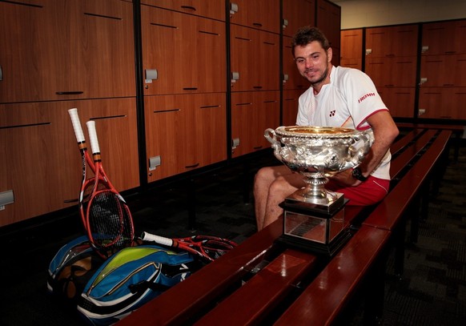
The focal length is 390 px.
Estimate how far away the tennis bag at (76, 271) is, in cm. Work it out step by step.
Edge pixels: (89, 242), (54, 296)
True size ≈ 30.6 cm
Size in the image = √((89 - 54)² + (296 - 242)²) = 64 px
Depth = focal length · true size / size in the image = 390 · 30.6 / 64 = 186.5 cm
